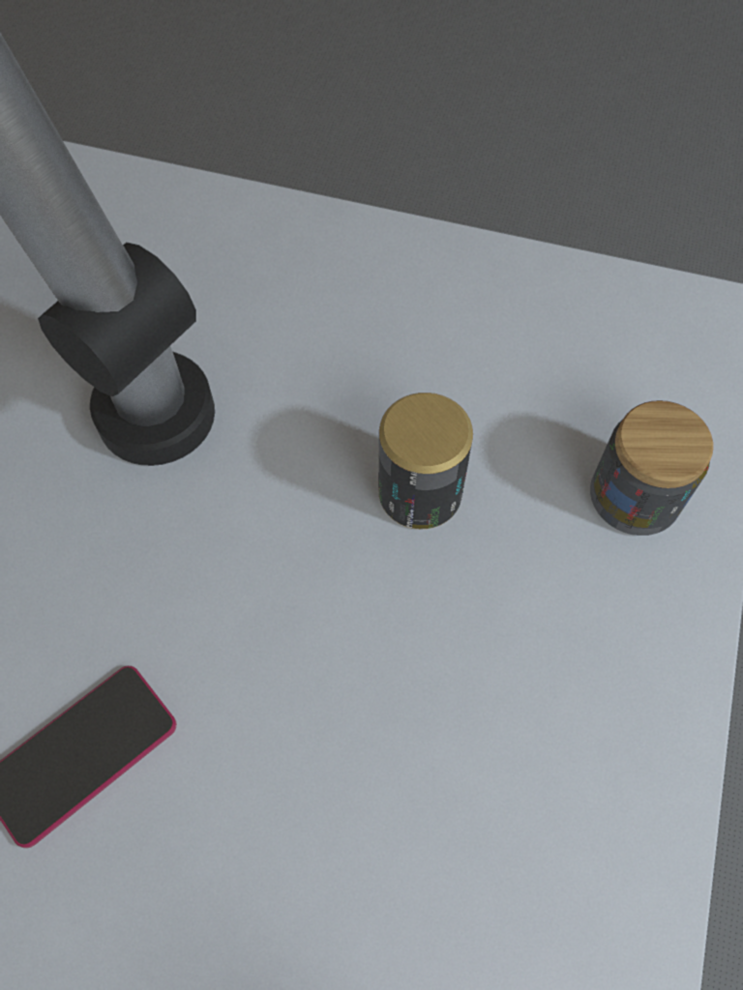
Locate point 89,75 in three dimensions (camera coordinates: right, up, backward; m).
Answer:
(-0.687, 1.021, -2.260)

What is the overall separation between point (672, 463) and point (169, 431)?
1.382 ft

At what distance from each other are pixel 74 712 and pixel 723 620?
0.53m

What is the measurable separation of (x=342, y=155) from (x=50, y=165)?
1.63 metres

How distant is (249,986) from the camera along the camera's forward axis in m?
0.65

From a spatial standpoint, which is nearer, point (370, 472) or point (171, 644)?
point (171, 644)

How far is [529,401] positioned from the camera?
34.08 inches

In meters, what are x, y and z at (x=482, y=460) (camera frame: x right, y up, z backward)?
(0.100, 0.031, -0.837)

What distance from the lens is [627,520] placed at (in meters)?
0.78

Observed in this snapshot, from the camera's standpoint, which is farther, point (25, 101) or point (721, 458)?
point (721, 458)

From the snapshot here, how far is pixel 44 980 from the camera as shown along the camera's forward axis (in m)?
0.65

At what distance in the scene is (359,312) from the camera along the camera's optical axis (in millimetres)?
914

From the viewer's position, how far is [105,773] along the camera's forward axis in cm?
70.4

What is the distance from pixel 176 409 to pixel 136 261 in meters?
0.15

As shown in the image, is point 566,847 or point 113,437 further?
point 113,437

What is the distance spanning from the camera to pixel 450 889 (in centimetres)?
67.4

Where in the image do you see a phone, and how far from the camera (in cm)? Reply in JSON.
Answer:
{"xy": [80, 754], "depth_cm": 71.1}

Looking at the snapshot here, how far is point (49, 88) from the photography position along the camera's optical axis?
2.24 m

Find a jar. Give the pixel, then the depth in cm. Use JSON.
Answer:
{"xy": [651, 467], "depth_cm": 71.8}
